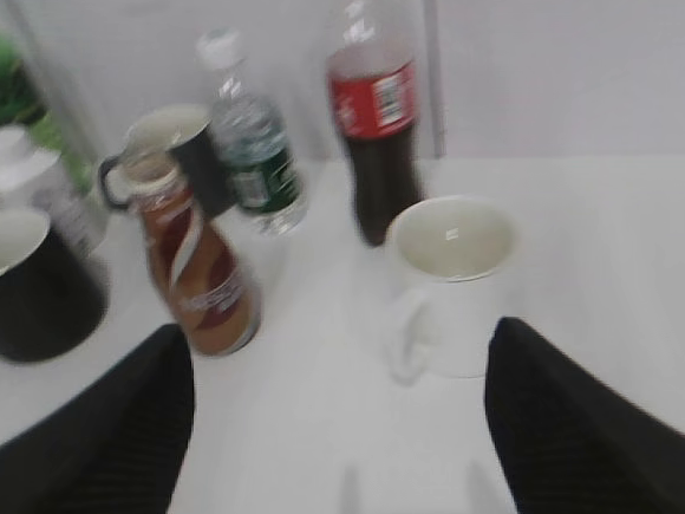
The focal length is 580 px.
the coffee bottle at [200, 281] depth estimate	0.392 m
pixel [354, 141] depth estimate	0.445 m
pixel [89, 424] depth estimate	0.080 m
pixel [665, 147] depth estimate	0.542 m
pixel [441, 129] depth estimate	0.575 m
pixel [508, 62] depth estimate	0.516 m
